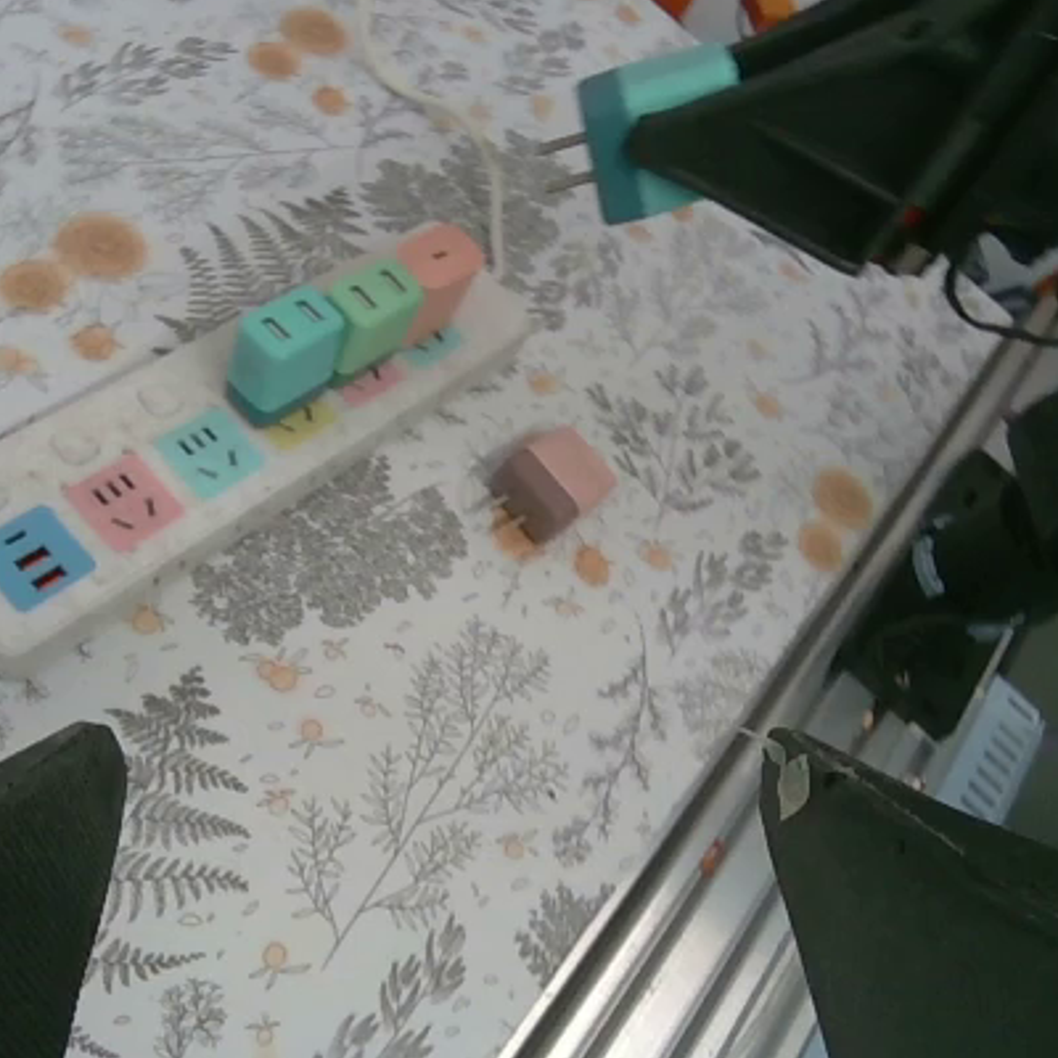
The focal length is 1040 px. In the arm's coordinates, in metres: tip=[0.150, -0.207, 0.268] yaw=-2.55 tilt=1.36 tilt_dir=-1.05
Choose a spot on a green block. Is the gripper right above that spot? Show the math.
Green block: pixel (379, 308)
Spot straight below the gripper: (225, 988)
Error right in the image ≈ 0.028 m
Error up in the image ≈ 0.256 m
Image right, in the arm's axes = (cos(yaw), sin(yaw)) = (cos(-2.55), sin(-2.55)) = (-0.830, -0.558)
Image up, in the arm's axes = (-sin(yaw), cos(yaw)) = (0.558, -0.830)
Move = error right × image right + error up × image up = 0.028 × (-0.830, -0.558) + 0.256 × (0.558, -0.830) = (0.120, -0.228) m
New position = tip + move = (0.150, -0.207) + (0.120, -0.228) = (0.270, -0.435) m
Distance to move = √(0.120² + (-0.228)²) = 0.258 m
Lined up (within 0.02 m)? 0.258 ≥ 0.02, so no
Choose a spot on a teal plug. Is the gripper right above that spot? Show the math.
Teal plug: pixel (620, 115)
Spot straight below the gripper: (225, 988)
Error right in the image ≈ 0.070 m
Error up in the image ≈ 0.222 m
Image right, in the arm's axes = (cos(yaw), sin(yaw)) = (cos(-2.55), sin(-2.55)) = (-0.830, -0.558)
Image up, in the arm's axes = (-sin(yaw), cos(yaw)) = (0.558, -0.830)
Move = error right × image right + error up × image up = 0.070 × (-0.830, -0.558) + 0.222 × (0.558, -0.830) = (0.066, -0.223) m
New position = tip + move = (0.150, -0.207) + (0.066, -0.223) = (0.216, -0.430) m
Distance to move = √(0.066² + (-0.223)²) = 0.233 m
Lined up (within 0.02 m)? 0.233 ≥ 0.02, so no
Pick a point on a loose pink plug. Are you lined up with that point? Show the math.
Loose pink plug: pixel (546, 485)
Spot straight below the gripper: (225, 988)
Error right in the image ≈ 0.121 m
Error up in the image ≈ 0.222 m
Image right, in the arm's axes = (cos(yaw), sin(yaw)) = (cos(-2.55), sin(-2.55)) = (-0.830, -0.558)
Image up, in the arm's axes = (-sin(yaw), cos(yaw)) = (0.558, -0.830)
Move = error right × image right + error up × image up = 0.121 × (-0.830, -0.558) + 0.222 × (0.558, -0.830) = (0.023, -0.252) m
New position = tip + move = (0.150, -0.207) + (0.023, -0.252) = (0.173, -0.459) m
Distance to move = √(0.023² + (-0.252)²) = 0.253 m
Lined up (within 0.02 m)? 0.253 ≥ 0.02, so no
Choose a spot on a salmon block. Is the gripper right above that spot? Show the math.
Salmon block: pixel (440, 257)
Spot straight below the gripper: (225, 988)
Error right in the image ≈ 0.055 m
Error up in the image ≈ 0.295 m
Image right, in the arm's axes = (cos(yaw), sin(yaw)) = (cos(-2.55), sin(-2.55)) = (-0.830, -0.558)
Image up, in the arm's axes = (-sin(yaw), cos(yaw)) = (0.558, -0.830)
Move = error right × image right + error up × image up = 0.055 × (-0.830, -0.558) + 0.295 × (0.558, -0.830) = (0.119, -0.276) m
New position = tip + move = (0.150, -0.207) + (0.119, -0.276) = (0.269, -0.483) m
Distance to move = √(0.119² + (-0.276)²) = 0.301 m
Lined up (within 0.02 m)? 0.301 ≥ 0.02, so no
